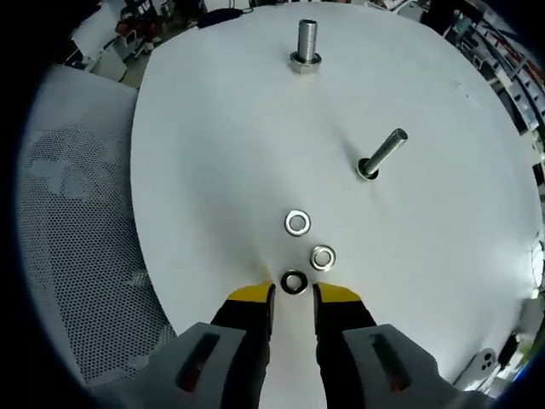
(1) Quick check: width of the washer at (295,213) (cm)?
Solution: 2 cm
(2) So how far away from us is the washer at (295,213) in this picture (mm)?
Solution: 134 mm
